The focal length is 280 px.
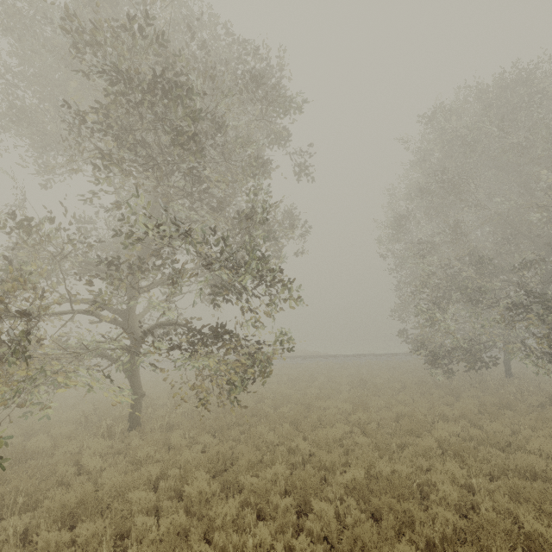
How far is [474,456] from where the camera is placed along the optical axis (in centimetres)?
709

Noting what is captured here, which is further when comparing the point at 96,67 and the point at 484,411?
the point at 484,411

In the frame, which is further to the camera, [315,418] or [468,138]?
[468,138]

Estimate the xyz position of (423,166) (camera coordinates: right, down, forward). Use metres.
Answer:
(9.02, -6.70, 16.83)

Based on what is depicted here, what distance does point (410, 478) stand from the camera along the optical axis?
6238 mm

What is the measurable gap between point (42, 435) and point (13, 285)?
6918 millimetres

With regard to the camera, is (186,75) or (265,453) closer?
(186,75)

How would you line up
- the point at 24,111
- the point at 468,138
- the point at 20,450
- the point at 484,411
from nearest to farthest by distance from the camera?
the point at 20,450 < the point at 24,111 < the point at 484,411 < the point at 468,138

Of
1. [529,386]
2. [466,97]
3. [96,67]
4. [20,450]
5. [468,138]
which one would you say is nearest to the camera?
[96,67]

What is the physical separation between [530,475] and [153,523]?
8.62 metres

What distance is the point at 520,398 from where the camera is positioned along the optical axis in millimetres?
12648

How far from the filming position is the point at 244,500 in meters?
5.81

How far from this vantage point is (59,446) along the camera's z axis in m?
8.12

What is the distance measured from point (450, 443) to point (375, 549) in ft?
18.6

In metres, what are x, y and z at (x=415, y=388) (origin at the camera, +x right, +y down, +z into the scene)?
(7.57, 6.12, 15.00)

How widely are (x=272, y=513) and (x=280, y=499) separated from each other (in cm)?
46

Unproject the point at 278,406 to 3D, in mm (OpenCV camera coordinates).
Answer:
(97, 5885, 12430)

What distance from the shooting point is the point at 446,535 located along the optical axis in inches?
187

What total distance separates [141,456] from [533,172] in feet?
60.3

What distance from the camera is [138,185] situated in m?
6.74

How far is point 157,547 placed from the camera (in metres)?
4.92

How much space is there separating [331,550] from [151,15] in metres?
12.2

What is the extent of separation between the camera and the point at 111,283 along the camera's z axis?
749cm
